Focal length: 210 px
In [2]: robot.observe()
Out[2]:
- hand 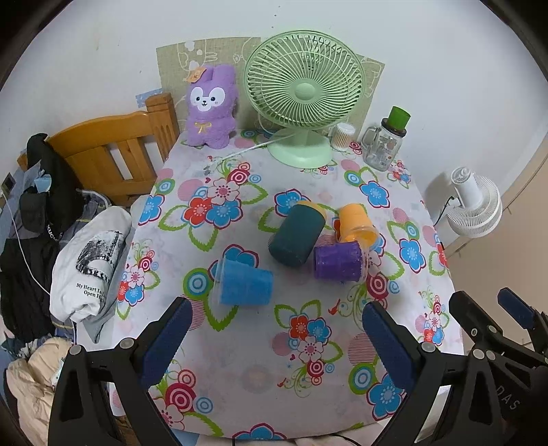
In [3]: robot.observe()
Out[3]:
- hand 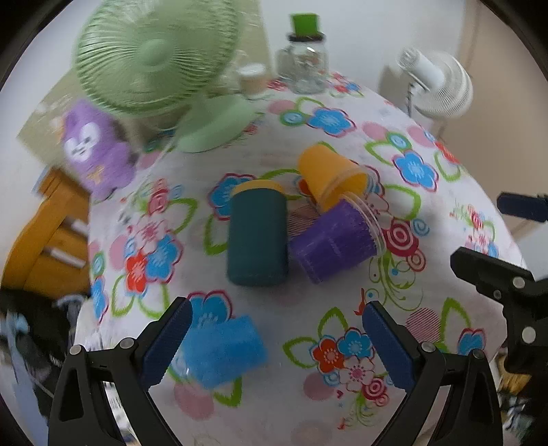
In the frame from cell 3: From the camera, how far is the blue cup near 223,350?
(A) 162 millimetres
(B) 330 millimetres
A
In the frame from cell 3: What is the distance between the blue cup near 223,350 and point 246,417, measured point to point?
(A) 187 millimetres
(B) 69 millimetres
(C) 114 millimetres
C
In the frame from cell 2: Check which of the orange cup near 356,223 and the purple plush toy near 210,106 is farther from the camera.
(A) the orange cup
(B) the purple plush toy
B
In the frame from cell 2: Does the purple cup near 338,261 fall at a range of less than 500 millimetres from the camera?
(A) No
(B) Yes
B
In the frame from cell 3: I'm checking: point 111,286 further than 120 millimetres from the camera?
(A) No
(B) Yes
B
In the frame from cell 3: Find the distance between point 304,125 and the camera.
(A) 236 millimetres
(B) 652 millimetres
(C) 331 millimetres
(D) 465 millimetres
C
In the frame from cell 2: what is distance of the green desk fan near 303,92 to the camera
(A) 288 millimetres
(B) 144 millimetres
A
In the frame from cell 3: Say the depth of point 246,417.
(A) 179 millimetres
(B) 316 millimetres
A
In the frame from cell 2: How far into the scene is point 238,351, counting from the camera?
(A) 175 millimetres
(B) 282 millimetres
B
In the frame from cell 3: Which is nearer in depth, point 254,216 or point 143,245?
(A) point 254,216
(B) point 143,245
A
